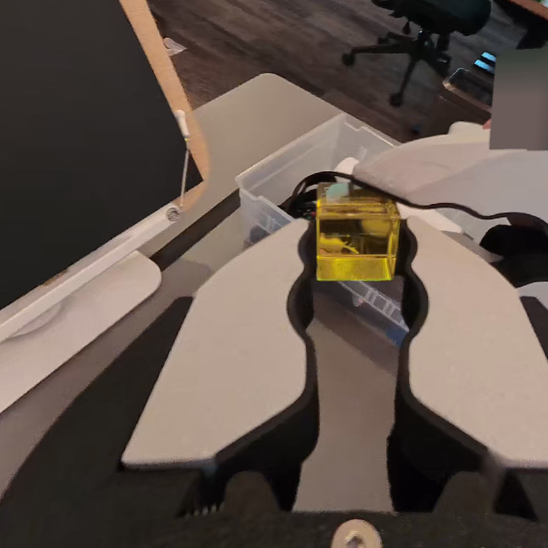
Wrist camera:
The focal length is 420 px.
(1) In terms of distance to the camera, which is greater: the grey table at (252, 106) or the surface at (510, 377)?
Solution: The grey table at (252, 106) is further away.
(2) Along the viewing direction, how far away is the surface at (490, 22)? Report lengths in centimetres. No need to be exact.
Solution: That's 297 cm.
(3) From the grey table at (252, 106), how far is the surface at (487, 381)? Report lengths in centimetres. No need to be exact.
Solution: That's roughly 72 cm.
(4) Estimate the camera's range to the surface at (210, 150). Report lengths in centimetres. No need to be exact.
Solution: I'd estimate 64 cm.
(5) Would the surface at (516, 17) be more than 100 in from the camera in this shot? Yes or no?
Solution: No
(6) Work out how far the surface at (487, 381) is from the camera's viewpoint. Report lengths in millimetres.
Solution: Roughly 68 mm.
